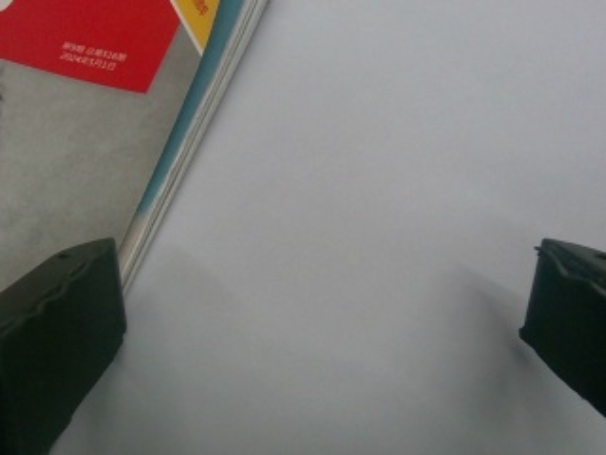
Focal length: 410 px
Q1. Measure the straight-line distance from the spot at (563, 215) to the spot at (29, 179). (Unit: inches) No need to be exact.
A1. 6

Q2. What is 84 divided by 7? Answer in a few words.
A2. It is 12

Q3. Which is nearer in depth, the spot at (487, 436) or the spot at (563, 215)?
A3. spot at (487, 436)

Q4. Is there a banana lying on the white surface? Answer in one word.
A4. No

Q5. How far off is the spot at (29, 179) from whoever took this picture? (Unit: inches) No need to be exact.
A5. 4

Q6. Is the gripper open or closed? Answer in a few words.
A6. It is open

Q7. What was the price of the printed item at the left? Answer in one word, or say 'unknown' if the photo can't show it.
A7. Unknown

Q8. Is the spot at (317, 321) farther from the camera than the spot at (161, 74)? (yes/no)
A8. no

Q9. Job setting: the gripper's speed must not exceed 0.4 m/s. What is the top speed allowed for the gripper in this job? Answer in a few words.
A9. 0.4 m/s

